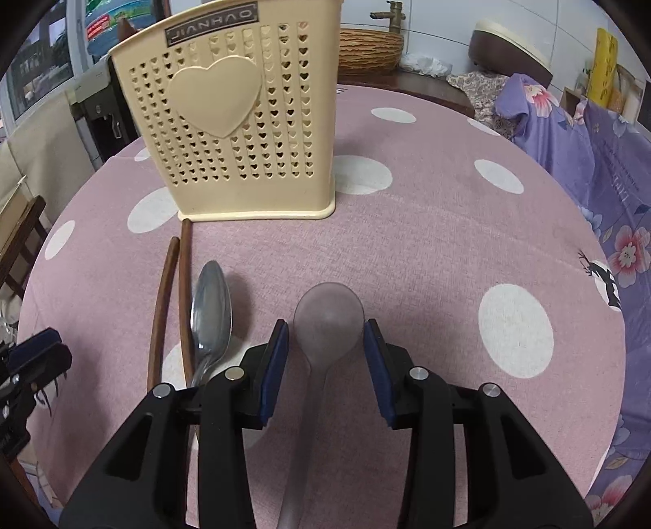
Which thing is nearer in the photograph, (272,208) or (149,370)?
(149,370)

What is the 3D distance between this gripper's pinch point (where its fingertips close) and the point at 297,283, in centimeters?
3.5

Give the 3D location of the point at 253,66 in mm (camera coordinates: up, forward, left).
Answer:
(97, 92, 36)

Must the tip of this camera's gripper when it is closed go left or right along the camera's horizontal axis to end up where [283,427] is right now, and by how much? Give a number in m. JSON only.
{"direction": "left", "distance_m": 0.021}

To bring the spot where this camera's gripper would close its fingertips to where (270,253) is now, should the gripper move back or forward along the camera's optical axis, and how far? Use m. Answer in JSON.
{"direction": "forward", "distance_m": 0.031}

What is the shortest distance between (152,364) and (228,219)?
117 mm

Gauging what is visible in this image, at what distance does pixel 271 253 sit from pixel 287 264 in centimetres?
1.4

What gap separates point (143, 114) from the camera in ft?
0.341

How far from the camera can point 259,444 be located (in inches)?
3.60

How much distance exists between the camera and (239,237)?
0.557 feet

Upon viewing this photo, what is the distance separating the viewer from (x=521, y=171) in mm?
249

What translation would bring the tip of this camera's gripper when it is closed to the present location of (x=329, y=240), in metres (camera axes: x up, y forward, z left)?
(0.052, 0.038, -0.001)

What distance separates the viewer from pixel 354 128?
284mm

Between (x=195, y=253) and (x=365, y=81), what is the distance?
22.27 inches

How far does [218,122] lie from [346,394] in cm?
16.0

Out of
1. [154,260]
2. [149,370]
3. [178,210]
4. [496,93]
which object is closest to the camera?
[149,370]

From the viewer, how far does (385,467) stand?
0.084 meters

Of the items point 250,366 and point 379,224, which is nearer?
point 250,366

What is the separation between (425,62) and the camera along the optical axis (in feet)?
2.041

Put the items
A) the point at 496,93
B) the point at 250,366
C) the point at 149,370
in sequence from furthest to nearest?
the point at 496,93, the point at 149,370, the point at 250,366

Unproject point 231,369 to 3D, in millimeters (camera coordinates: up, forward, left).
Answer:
(-37, 77, 33)

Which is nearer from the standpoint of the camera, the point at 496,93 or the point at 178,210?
the point at 178,210

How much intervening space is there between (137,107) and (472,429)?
22.7 centimetres

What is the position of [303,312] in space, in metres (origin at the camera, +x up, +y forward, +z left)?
(-0.026, 0.130, 0.012)

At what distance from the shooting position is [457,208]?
0.625ft

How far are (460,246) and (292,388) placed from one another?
14.7cm

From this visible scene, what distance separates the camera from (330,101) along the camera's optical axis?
114 millimetres
